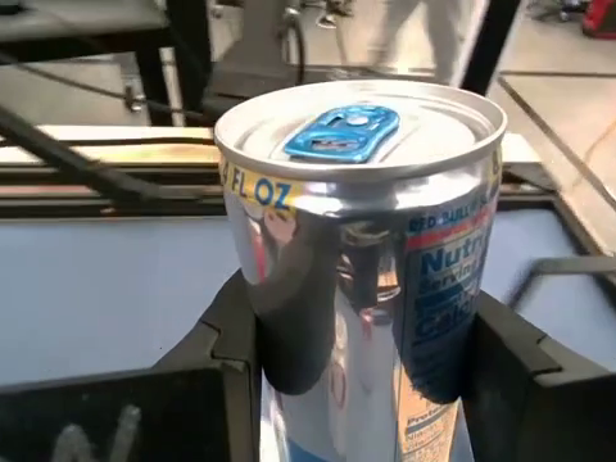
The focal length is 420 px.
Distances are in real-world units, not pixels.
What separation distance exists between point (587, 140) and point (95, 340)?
8.668 ft

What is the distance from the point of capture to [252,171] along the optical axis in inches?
2.87

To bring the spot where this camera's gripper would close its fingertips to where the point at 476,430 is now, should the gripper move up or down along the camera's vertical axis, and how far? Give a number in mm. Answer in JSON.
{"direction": "down", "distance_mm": 25}

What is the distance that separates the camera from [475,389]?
8.9 centimetres

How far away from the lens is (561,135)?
2255 millimetres

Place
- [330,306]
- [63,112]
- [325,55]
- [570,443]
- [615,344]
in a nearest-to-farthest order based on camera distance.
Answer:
[570,443]
[330,306]
[615,344]
[63,112]
[325,55]

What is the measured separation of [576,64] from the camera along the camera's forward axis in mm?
2970

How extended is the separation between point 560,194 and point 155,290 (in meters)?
0.497

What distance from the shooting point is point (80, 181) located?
44.8 centimetres

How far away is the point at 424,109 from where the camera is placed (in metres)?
0.091

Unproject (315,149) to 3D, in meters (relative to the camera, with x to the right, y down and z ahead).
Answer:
(0.001, -0.015, 0.079)

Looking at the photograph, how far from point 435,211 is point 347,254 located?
0.017 meters

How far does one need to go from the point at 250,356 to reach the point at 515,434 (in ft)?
0.164

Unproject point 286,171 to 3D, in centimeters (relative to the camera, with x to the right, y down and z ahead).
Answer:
(-0.3, -1.0, 7.1)

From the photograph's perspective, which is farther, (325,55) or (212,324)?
(325,55)

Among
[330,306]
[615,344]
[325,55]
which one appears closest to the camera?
[330,306]

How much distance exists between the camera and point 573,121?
7.852 feet

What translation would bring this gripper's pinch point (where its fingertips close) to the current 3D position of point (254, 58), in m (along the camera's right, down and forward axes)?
(-0.069, -0.188, 0.300)

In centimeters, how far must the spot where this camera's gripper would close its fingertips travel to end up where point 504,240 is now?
43.6

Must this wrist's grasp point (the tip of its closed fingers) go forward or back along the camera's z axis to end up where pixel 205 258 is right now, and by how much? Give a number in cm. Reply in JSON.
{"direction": "forward", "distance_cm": 33.3}

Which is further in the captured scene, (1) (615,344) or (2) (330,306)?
(1) (615,344)

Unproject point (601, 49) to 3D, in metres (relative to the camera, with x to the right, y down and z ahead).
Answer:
(2.407, -1.494, 3.243)

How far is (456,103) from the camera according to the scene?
8.9cm

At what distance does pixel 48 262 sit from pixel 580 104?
305.6 cm

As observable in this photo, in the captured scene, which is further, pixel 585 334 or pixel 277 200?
pixel 585 334

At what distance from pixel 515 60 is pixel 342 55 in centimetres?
131.3

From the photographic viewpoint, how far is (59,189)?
477mm
